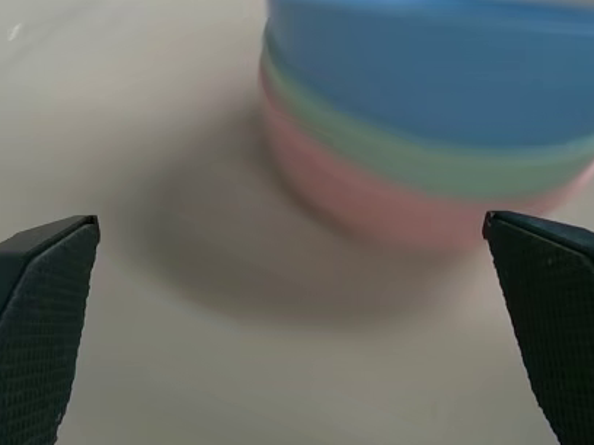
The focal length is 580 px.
Of pixel <64, 199> and the green bowl @ <437, 159>, the lower depth value goes to the green bowl @ <437, 159>.
Between pixel <342, 146> and pixel <34, 274>, the object deeper in the scene is pixel <342, 146>.
The photo places pixel <433, 191> at a depth of 191 millimeters.
The distance from the camera to pixel <45, 266> comes out to 74 millimeters.
From the lens, pixel <192, 301> is about 202 millimeters away.
